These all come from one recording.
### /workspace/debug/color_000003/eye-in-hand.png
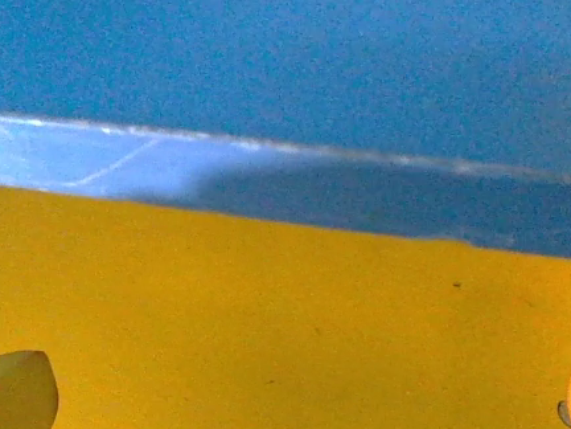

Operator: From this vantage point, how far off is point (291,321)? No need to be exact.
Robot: About 184 millimetres.
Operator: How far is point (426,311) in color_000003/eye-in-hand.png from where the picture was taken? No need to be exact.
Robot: About 184 millimetres.
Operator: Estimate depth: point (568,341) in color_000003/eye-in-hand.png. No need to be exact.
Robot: About 174 millimetres.
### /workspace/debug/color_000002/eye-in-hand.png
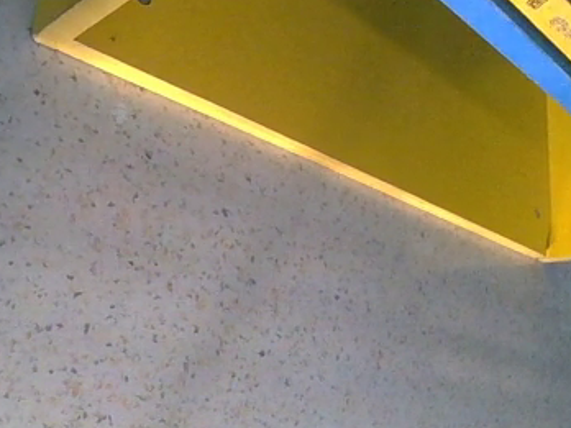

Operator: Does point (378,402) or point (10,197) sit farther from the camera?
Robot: Point (378,402).
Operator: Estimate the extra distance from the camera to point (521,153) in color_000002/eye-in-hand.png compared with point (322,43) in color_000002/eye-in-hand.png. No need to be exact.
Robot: About 196 millimetres.
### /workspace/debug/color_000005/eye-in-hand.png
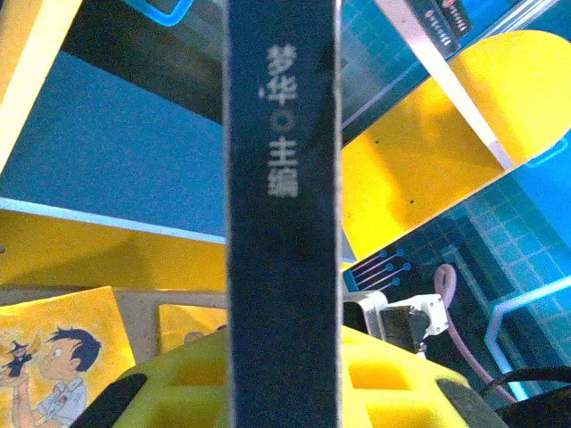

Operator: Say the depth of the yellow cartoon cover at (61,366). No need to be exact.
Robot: About 315 millimetres.
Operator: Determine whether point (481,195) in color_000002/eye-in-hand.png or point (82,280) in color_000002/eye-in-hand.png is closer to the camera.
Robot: Point (82,280) in color_000002/eye-in-hand.png.
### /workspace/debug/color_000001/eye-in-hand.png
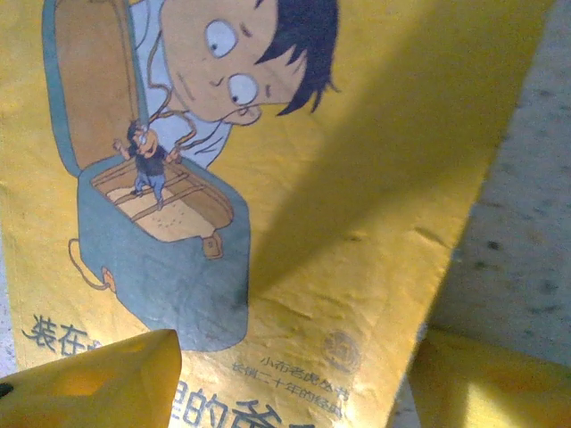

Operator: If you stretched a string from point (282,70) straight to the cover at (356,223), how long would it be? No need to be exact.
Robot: About 38 millimetres.
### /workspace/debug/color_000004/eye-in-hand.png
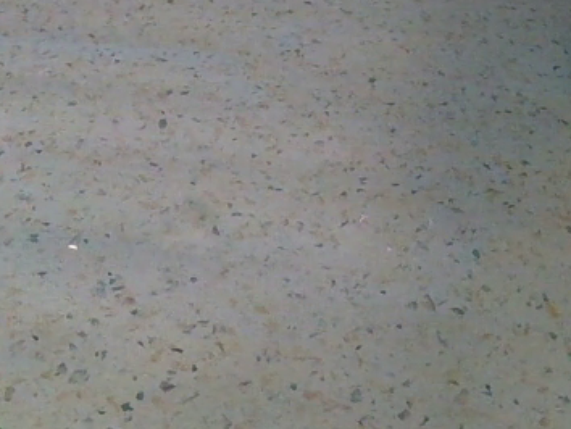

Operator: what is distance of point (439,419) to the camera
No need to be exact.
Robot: About 178 millimetres.
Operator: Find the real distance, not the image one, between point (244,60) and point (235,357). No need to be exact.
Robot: About 144 millimetres.
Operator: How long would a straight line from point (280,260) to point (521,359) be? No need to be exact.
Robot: About 80 millimetres.
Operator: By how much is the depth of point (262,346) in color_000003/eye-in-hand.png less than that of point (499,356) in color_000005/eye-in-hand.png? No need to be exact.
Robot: 459 millimetres.
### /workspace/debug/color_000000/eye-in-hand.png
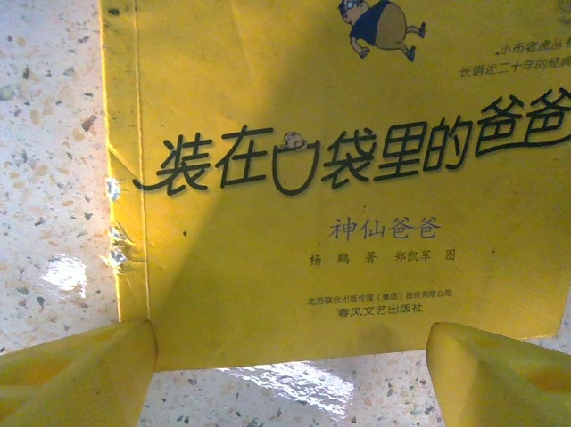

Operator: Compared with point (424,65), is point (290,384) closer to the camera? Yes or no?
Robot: No.
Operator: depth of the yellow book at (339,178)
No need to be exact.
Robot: About 94 millimetres.
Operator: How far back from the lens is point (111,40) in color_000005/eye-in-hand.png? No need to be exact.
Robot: About 554 millimetres.
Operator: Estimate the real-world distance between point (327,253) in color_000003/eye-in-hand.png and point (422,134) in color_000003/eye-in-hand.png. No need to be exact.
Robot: About 151 millimetres.
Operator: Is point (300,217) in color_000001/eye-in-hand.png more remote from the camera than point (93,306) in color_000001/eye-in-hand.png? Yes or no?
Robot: No.
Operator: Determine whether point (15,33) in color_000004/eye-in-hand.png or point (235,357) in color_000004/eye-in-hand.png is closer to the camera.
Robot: Point (235,357) in color_000004/eye-in-hand.png.
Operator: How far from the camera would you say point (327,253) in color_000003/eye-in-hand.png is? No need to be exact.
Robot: About 202 millimetres.
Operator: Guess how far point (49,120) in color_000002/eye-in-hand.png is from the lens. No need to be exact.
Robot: About 251 millimetres.
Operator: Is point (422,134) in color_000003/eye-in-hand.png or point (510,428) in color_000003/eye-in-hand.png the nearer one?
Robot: Point (422,134) in color_000003/eye-in-hand.png.
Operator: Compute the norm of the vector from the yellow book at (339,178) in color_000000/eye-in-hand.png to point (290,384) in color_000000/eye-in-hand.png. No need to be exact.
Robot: About 74 millimetres.
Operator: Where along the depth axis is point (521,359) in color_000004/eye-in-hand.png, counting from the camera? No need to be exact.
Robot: About 194 millimetres.
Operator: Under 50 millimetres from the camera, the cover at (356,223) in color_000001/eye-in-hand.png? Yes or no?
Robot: No.
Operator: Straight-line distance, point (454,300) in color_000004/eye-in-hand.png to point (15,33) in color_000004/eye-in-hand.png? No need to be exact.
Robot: About 217 millimetres.
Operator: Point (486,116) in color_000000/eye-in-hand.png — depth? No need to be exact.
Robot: About 99 millimetres.
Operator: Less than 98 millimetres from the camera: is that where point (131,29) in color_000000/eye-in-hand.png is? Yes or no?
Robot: Yes.
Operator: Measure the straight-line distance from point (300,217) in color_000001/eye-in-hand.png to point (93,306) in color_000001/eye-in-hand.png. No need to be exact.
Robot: About 84 millimetres.
